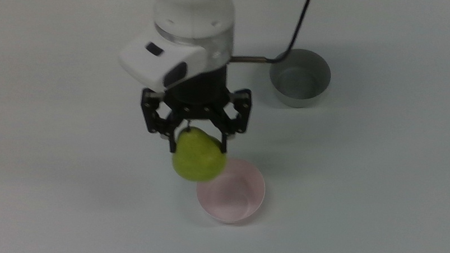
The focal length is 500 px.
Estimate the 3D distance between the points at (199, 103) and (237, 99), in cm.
6.2
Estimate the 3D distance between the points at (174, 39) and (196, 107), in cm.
13.0
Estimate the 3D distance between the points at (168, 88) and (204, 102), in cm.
4.6
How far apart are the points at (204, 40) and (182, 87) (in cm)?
7.9
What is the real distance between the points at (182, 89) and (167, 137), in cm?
12.1
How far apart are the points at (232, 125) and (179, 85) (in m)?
0.120
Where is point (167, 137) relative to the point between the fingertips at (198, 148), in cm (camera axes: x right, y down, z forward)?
-3.9, -1.3, -3.1
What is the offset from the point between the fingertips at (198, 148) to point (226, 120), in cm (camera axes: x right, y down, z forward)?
4.2, -3.7, -3.3
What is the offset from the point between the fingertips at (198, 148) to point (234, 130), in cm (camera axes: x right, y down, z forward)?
5.4, -2.2, -3.6
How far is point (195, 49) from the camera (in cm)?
51.8
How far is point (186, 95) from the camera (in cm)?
58.7
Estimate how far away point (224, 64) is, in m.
0.580
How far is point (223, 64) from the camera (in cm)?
58.0
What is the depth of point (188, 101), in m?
0.593
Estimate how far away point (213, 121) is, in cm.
64.9
